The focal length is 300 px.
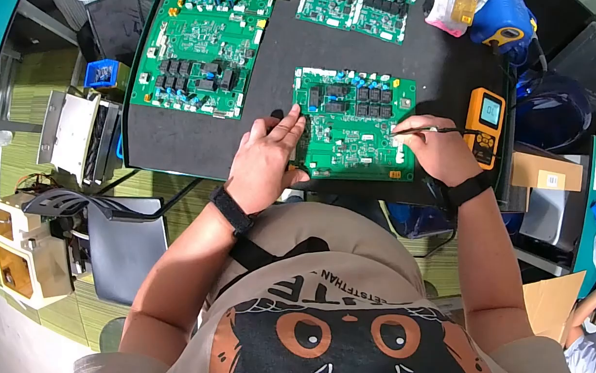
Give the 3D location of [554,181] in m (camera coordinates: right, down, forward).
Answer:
(0.668, -0.014, 0.573)

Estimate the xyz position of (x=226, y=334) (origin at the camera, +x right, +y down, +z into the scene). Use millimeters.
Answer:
(-56, 105, 194)

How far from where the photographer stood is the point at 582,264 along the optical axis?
2.040ft

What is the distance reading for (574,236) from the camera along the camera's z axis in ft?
2.84

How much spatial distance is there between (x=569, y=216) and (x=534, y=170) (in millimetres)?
627

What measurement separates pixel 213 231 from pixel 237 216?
0.03 meters

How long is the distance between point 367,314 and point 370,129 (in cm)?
31.8

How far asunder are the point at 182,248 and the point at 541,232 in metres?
1.26

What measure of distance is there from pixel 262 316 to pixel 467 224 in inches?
10.85

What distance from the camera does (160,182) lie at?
1301 millimetres

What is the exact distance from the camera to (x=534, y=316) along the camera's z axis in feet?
1.70

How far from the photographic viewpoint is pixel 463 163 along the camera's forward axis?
0.32m

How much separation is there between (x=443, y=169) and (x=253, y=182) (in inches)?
9.26

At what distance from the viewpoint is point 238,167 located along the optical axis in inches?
14.98

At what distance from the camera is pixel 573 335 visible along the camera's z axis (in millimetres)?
623

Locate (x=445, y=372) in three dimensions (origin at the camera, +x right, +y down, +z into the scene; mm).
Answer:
(97, 135, 163)

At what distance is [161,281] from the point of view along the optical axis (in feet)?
1.04

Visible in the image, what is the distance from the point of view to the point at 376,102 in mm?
445
